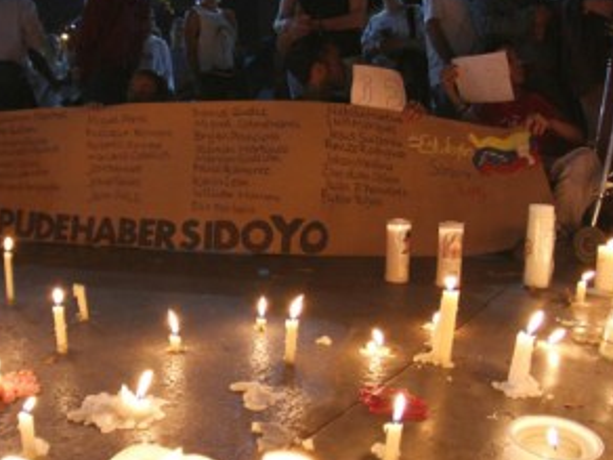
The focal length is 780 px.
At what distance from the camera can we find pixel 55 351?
141 inches

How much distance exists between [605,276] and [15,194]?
426cm

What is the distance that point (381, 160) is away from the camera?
18.1ft

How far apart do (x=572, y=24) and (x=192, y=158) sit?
3.03 meters

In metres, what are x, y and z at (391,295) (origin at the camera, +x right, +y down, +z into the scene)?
(0.48, 0.37, 4.63)

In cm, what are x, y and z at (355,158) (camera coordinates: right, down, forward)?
(33, -50, 552)

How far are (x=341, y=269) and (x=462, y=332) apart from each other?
1.40m

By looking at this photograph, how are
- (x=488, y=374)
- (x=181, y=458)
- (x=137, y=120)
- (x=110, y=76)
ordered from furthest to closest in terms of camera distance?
(x=110, y=76) > (x=137, y=120) > (x=488, y=374) > (x=181, y=458)

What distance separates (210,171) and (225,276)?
967 millimetres

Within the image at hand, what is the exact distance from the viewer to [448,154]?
18.0ft

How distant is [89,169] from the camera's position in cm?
588

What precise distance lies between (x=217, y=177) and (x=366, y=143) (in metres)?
1.09

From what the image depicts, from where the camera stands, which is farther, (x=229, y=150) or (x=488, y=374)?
(x=229, y=150)

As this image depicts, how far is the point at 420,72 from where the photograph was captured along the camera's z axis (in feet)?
23.9

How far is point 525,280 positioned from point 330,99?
254 cm

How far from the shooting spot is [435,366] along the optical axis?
136 inches

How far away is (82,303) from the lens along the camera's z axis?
160 inches

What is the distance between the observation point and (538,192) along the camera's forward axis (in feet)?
18.1

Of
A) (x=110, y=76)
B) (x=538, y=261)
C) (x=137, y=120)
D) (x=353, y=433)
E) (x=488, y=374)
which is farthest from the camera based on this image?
(x=110, y=76)

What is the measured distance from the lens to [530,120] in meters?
5.74

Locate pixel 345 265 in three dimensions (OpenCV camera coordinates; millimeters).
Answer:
(247, 237, 5318)

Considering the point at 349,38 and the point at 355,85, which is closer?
the point at 355,85

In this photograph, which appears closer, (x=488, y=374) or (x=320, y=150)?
(x=488, y=374)
